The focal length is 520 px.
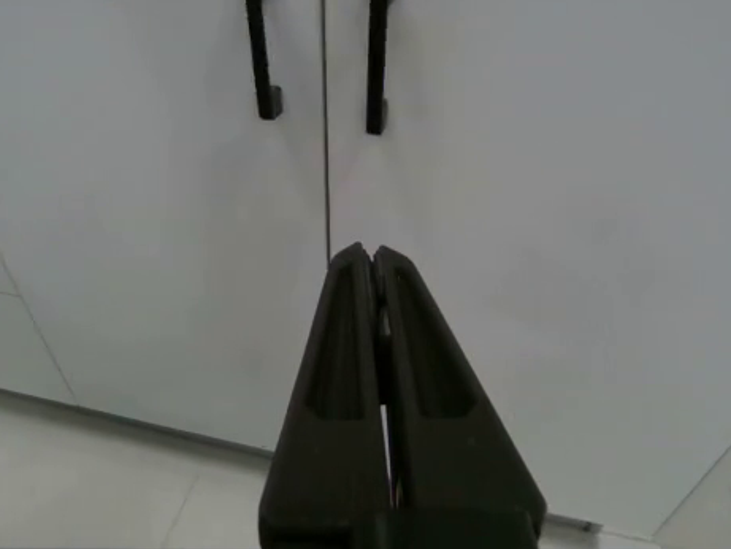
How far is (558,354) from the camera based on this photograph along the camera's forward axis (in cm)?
45.1

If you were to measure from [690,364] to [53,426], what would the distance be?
2.845 ft

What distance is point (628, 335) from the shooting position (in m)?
0.422

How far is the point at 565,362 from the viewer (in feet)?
1.493

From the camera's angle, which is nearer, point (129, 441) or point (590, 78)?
point (590, 78)

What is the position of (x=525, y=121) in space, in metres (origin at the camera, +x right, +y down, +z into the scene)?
(0.099, -0.095, 0.328)

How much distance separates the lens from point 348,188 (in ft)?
1.269

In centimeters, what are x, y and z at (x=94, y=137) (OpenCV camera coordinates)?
(-21.9, -11.1, 40.6)

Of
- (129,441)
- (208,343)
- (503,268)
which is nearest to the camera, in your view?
(503,268)

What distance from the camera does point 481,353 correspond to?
46.8 cm

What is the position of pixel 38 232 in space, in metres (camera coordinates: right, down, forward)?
(-0.325, -0.042, 0.498)

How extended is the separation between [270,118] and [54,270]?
1.107 feet

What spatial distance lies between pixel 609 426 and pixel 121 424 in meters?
0.698

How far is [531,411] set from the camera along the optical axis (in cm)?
50.8

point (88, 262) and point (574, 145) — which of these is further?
point (88, 262)

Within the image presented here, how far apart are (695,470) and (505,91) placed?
1.402 ft

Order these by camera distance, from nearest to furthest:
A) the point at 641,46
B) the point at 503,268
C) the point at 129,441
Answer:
the point at 641,46 < the point at 503,268 < the point at 129,441

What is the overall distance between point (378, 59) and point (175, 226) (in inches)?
9.45

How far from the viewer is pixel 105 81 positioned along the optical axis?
0.371 meters

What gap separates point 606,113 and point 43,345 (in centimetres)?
66.7

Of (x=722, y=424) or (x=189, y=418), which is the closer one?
(x=722, y=424)

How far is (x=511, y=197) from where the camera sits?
14.32 inches

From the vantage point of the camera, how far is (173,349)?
22.64 inches
